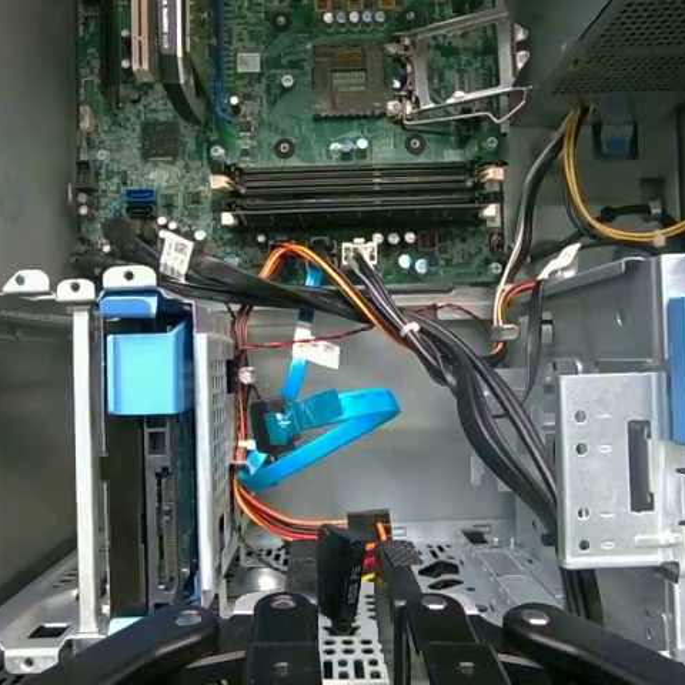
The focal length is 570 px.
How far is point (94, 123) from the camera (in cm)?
32.4
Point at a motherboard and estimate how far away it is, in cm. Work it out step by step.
Location: (247, 143)
Endpoints: (80, 144), (503, 144)
Span in the image = 503 − 80 = 423 px
Actual span ≈ 24.3 cm
Depth = focal length × actual span ÷ span in the image = 570 × 24.3 ÷ 423 = 32.7 cm
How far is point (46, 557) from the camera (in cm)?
27.2
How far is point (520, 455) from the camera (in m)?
0.229
